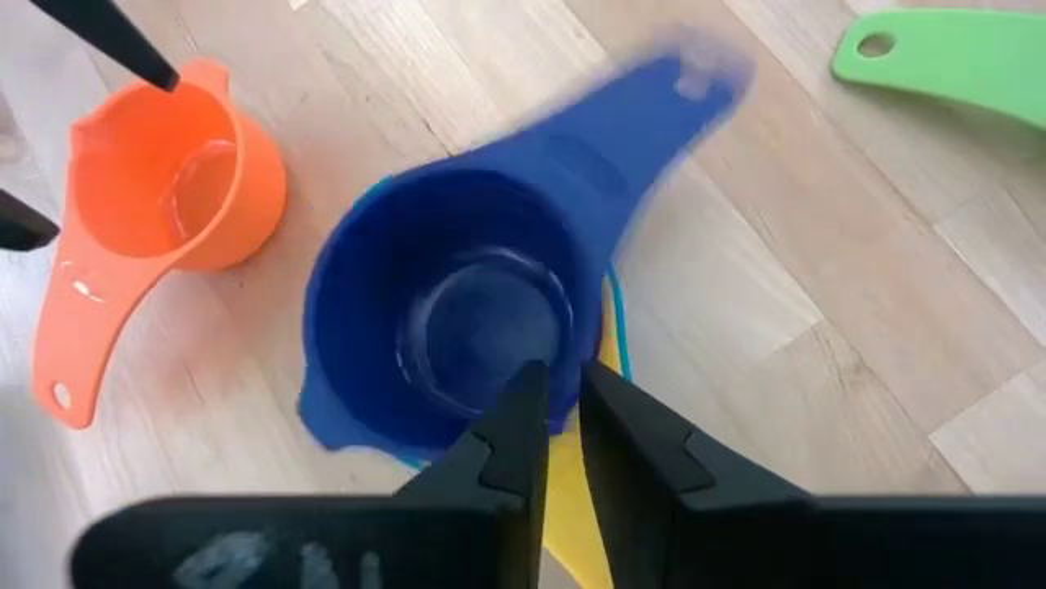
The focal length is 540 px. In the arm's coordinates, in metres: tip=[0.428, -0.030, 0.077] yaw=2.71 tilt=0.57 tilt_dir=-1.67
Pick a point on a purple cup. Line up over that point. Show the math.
Purple cup: at (450, 321)
Going straight down, the gripper lands at: (601, 387)
Gap right in the picture ~ -0.044 m
Gap up in the picture ~ 0.019 m
Picture right, in the arm's axes = (cos(yaw), sin(yaw)) = (cos(2.71), sin(2.71)) = (-0.908, 0.418)
Picture up, in the arm's axes = (-sin(yaw), cos(yaw)) = (-0.418, -0.908)
Move = gap right * picture right + gap up * picture up = -0.044 * (-0.908, 0.418) + 0.019 * (-0.418, -0.908) = (0.032, -0.036) m
New position = tip + move = (0.428, -0.030) + (0.032, -0.036) = (0.460, -0.066) m
Distance to move = sqrt(0.032**2 + (-0.036)**2) = 0.048 m
Already lined up (within 0.02 m)? 0.048 >= 0.02, so no
